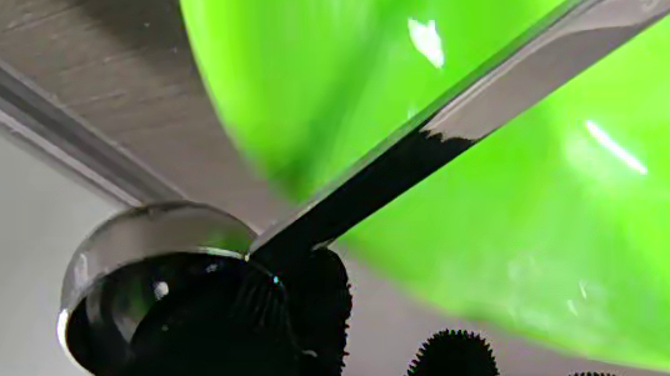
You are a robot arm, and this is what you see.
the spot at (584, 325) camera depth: 0.147 m
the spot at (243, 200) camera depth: 0.253 m
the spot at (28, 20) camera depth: 0.182 m
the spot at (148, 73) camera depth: 0.192 m
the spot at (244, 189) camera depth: 0.244 m
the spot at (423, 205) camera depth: 0.135 m
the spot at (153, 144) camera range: 0.227 m
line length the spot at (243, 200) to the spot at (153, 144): 0.040 m
